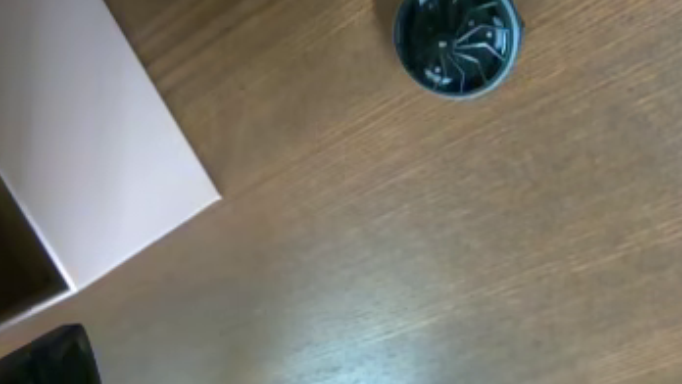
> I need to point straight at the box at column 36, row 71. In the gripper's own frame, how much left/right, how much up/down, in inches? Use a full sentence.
Move the gripper 6.5 in to the left and 0.9 in down.
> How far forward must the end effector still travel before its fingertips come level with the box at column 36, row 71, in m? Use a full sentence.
The approach-axis offset between the TCP and the box at column 36, row 71 is 0.196 m.
